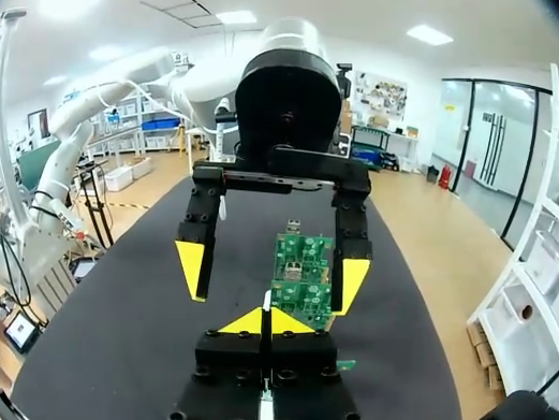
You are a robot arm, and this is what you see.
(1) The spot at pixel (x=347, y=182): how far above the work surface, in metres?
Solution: 0.238 metres
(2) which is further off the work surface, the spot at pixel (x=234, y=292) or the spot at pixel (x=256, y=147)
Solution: the spot at pixel (x=256, y=147)
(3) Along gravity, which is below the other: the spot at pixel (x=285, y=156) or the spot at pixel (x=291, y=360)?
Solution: the spot at pixel (x=291, y=360)
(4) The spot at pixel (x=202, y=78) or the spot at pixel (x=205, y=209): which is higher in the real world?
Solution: the spot at pixel (x=202, y=78)
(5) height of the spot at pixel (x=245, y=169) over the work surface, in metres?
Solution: 0.238 metres
